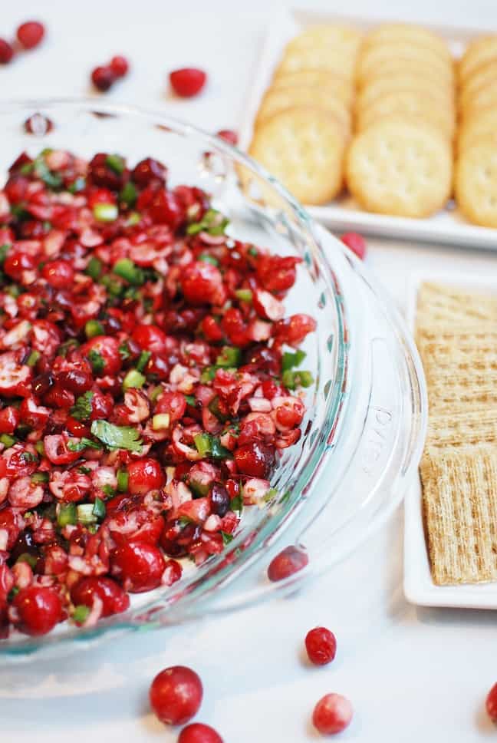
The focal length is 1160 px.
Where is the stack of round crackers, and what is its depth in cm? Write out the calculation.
Pixel: (403, 122)
Endpoints: (399, 216), (406, 25)
Size in pixels = √((406 - 399)² + (216 - 25)²) = 191 px
Real size ≈ 7.5 cm
Distance from the camera = focal length · real size / size in pixels = 1160 · 7.5 / 191 = 45.5 cm
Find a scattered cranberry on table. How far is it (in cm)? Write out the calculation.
Pixel: (176, 695)
Endpoints: (168, 724), (184, 665)
Size in pixels = √((184 - 168)² + (724 - 665)²) = 61 px
Real size ≈ 1.7 cm
Distance from the camera = focal length · real size / size in pixels = 1160 · 1.7 / 61 = 32.3 cm
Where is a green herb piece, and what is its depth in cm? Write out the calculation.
Pixel: (117, 436)
Endpoints: (91, 426), (142, 445)
Size in pixels = √((142 - 91)² + (445 - 426)²) = 54 px
Real size ≈ 1.7 cm
Distance from the camera = focal length · real size / size in pixels = 1160 · 1.7 / 54 = 36.5 cm
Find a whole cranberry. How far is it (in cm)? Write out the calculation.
Pixel: (103, 592)
Endpoints: (72, 586), (129, 602)
Size in pixels = √((129 - 72)² + (602 - 586)²) = 59 px
Real size ≈ 1.7 cm
Distance from the camera = focal length · real size / size in pixels = 1160 · 1.7 / 59 = 33.4 cm
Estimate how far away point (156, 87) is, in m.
0.54
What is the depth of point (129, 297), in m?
0.41
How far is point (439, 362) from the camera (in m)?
0.39
